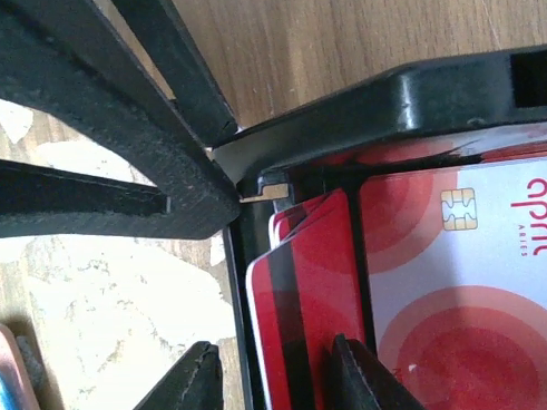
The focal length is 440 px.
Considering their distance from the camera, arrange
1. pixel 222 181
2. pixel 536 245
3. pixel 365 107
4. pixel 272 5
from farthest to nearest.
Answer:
pixel 272 5 > pixel 536 245 > pixel 222 181 > pixel 365 107

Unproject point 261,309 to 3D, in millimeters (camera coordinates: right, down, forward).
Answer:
(-2, 17, 69)

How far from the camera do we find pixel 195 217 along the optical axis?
9.6 cm

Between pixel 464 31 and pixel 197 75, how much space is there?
3.16 inches

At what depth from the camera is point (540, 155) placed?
11.1cm

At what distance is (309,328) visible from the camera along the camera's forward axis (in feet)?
0.28

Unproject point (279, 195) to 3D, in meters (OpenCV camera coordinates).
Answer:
(0.001, -0.002, 0.092)

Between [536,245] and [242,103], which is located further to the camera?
[242,103]

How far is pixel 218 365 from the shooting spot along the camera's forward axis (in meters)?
0.10

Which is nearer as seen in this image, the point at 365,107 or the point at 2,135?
the point at 365,107

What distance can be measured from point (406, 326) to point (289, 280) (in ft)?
0.20

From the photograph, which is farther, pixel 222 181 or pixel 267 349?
pixel 222 181

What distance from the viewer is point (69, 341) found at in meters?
0.15

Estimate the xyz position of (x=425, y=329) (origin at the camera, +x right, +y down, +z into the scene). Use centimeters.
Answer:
(4.3, 3.6, 12.3)

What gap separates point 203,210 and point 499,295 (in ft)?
0.27

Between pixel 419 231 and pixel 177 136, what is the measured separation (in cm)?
7.6

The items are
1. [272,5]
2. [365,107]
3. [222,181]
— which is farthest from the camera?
[272,5]

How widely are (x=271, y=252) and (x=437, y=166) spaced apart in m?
0.07

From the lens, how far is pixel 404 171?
12.2cm

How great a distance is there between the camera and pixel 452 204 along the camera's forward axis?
118 mm

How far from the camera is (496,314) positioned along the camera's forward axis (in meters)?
0.12

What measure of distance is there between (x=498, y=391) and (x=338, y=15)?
4.65 inches

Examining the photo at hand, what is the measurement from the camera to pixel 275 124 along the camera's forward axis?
3.28 inches
